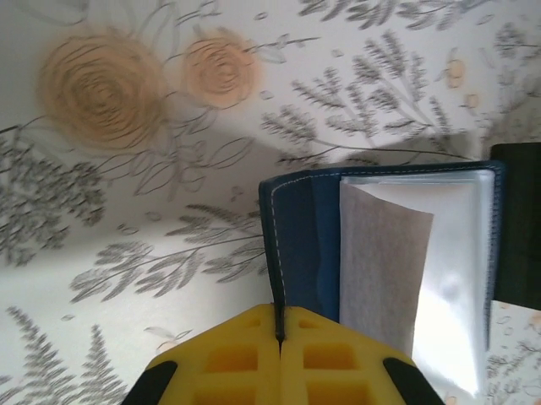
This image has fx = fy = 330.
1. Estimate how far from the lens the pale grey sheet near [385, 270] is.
It's 11.7 cm away.
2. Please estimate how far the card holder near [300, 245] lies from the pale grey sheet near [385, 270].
Around 3.2 cm.
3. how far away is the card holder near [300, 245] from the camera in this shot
Around 12.8 cm.
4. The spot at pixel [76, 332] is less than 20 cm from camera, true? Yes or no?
yes
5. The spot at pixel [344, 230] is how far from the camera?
The spot at pixel [344, 230] sits about 13.4 cm away.
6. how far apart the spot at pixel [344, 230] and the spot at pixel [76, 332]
About 11.2 cm, straight-line.
